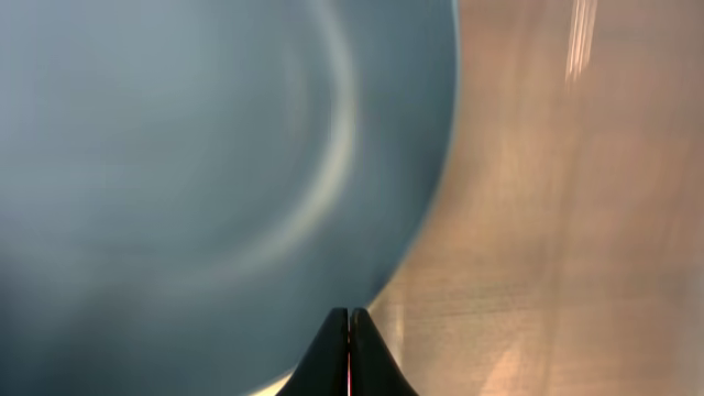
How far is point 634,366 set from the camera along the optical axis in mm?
271

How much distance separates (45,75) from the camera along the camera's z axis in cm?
13.8

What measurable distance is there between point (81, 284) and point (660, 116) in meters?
0.330

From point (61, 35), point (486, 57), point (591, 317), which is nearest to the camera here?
point (61, 35)

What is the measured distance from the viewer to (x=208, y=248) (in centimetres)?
15.9

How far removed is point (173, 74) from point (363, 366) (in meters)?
0.142

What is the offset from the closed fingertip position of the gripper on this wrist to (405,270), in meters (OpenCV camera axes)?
(0.030, 0.006, 0.103)

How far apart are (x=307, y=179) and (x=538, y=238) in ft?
0.488

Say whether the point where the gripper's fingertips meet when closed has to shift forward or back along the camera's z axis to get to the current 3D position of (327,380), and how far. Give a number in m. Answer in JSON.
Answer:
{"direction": "back", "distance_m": 0.035}

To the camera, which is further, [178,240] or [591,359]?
[591,359]

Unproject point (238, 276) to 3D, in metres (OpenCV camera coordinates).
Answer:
(-0.050, 0.034, 0.156)

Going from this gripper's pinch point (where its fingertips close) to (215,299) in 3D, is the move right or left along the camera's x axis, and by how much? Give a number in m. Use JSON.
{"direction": "left", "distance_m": 0.057}

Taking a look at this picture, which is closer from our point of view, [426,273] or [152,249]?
[152,249]

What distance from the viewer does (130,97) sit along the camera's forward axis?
0.147 meters

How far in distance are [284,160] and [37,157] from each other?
9.8 centimetres

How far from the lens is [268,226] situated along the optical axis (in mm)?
165

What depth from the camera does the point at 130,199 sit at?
0.152 meters

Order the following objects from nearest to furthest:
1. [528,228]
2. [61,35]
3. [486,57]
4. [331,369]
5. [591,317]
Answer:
[331,369]
[61,35]
[486,57]
[528,228]
[591,317]

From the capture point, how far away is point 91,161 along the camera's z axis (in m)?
0.148

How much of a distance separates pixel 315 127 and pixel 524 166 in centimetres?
12.4

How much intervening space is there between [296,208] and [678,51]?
25.2cm

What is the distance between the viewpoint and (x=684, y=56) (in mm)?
221

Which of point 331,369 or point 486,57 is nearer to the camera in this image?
point 331,369

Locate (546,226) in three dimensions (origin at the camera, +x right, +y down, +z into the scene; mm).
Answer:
(119, 17, 219)

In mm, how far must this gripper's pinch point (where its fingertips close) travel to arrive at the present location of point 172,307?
90

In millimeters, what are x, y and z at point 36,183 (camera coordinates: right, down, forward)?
(-128, -7, 143)

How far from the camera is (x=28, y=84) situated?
0.450 feet
